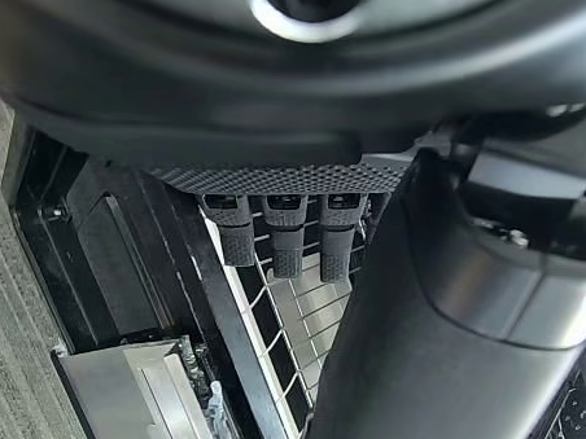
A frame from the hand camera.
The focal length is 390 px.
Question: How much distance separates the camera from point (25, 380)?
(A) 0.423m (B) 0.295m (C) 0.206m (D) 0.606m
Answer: D

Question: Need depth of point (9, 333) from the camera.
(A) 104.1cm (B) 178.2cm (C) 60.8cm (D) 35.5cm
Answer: C

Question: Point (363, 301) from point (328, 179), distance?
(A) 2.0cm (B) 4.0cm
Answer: B

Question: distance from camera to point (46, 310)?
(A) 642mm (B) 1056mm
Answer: A

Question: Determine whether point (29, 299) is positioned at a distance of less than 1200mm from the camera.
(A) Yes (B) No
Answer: A

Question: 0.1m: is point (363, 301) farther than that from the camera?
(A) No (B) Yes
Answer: A

